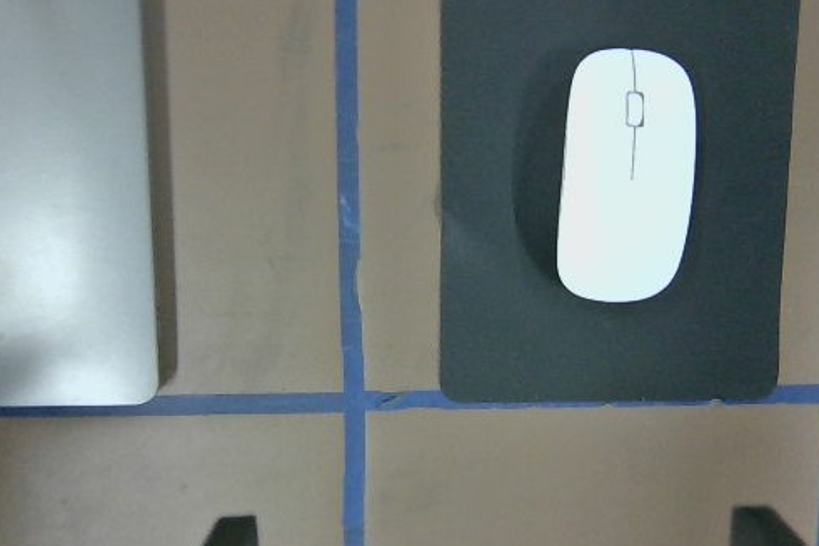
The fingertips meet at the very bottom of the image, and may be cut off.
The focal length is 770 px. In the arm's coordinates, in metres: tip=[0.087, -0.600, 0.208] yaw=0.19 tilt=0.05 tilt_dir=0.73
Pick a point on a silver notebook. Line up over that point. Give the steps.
Silver notebook: at (25, 267)
Spot straight below the gripper: (441, 342)
Error right in the image ≈ -0.186 m
Error up in the image ≈ 0.041 m
Image right, in the arm's axes = (cos(yaw), sin(yaw)) = (cos(0.19), sin(0.19)) = (0.982, 0.189)
Image up, in the arm's axes = (-sin(yaw), cos(yaw)) = (-0.189, 0.982)
Move = error right · image right + error up · image up = -0.186 · (0.982, 0.189) + 0.041 · (-0.189, 0.982) = (-0.190, 0.005) m
Goal = tip + move = (0.087, -0.600) + (-0.190, 0.005) = (-0.103, -0.595) m
Length of the move = √((-0.190)² + 0.005²) = 0.190 m
Already lined up (within 0.02 m)? 0.190 ≥ 0.02, so no
